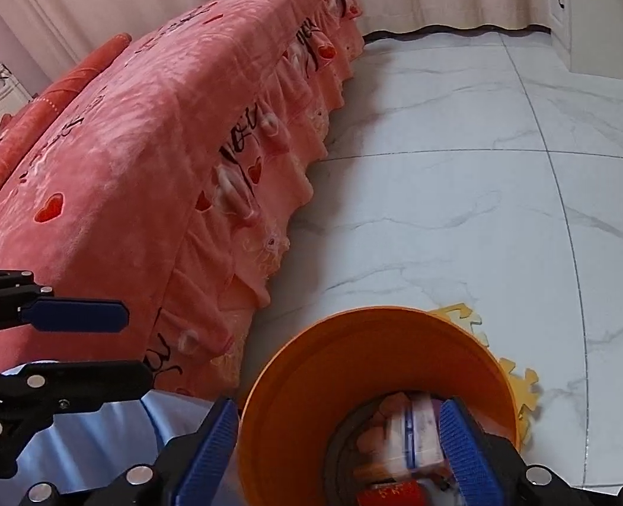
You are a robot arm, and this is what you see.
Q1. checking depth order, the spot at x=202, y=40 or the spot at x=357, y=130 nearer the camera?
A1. The spot at x=202, y=40

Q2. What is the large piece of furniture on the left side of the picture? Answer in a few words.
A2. A bed

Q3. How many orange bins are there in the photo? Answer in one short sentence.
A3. There is one orange bin.

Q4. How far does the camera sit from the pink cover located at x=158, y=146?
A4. 464 mm

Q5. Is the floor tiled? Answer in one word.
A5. Yes

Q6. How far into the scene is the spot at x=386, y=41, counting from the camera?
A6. 1528 mm

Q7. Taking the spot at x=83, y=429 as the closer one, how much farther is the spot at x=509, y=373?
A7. 303 mm

